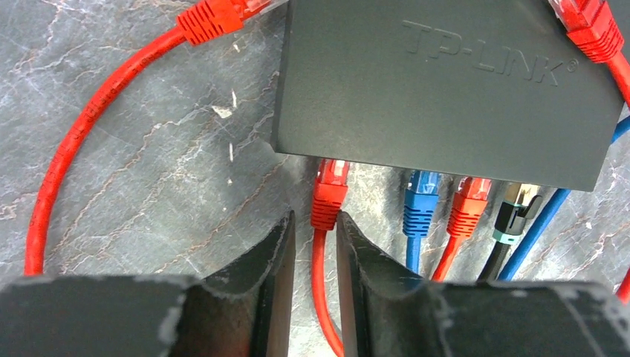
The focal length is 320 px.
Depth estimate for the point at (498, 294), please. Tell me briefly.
The depth is 3.3 centimeters.
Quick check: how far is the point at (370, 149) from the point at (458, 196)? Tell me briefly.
Roughly 6.3 centimeters in a straight line.
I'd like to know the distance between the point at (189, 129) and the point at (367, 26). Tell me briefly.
About 8.1 centimeters.
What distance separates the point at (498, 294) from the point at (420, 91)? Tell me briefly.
It's about 10.6 centimeters.
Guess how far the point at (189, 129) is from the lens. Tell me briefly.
About 13.4 centimeters from the camera.
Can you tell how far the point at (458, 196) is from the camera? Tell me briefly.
Close to 16.0 centimeters.
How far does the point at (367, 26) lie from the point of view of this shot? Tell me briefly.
Maybe 11.5 centimeters.
